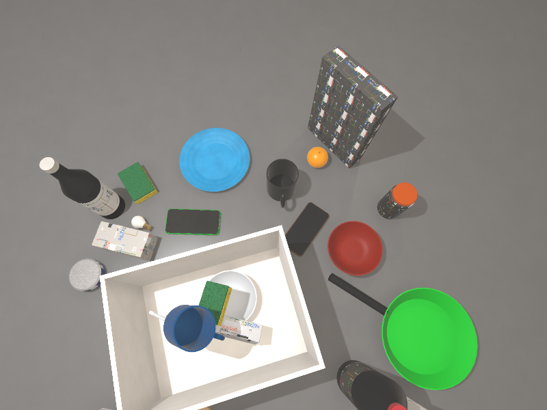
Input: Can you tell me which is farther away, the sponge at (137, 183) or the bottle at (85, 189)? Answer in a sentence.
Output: The sponge is further away.
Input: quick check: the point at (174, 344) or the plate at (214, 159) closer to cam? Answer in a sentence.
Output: The closer one is the point at (174, 344).
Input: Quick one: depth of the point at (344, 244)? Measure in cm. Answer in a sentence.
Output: I'd estimate 94.6 centimetres.
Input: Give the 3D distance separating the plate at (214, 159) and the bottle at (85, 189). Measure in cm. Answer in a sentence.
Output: I'd say 36.7 centimetres.
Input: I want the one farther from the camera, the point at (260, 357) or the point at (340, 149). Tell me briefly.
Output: The point at (340, 149).
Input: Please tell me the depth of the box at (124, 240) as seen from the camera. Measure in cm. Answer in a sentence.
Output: It's roughly 87.4 centimetres from the lens.
